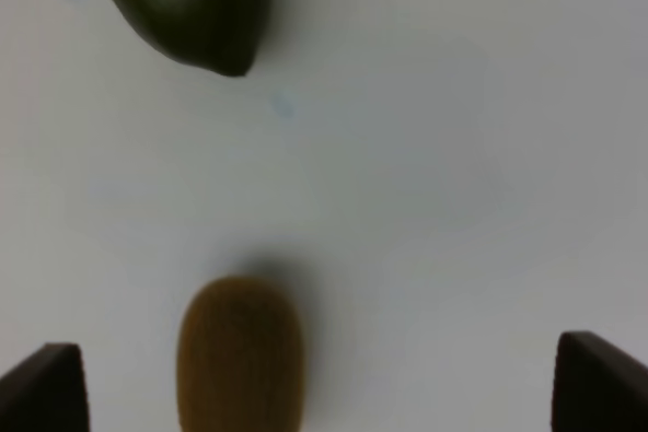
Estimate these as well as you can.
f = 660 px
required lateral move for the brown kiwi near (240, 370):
left
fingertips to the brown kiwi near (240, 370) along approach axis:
4.5 in
